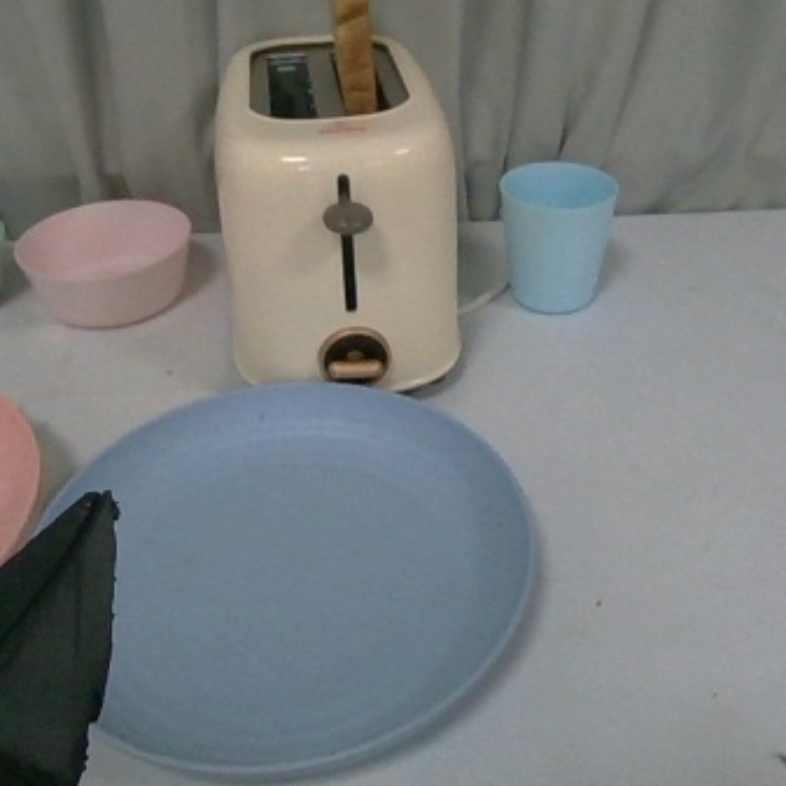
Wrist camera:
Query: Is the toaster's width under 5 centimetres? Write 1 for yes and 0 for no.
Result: 0
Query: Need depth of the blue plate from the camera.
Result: Seen from the camera, the blue plate lies at a depth of 44.7 centimetres.
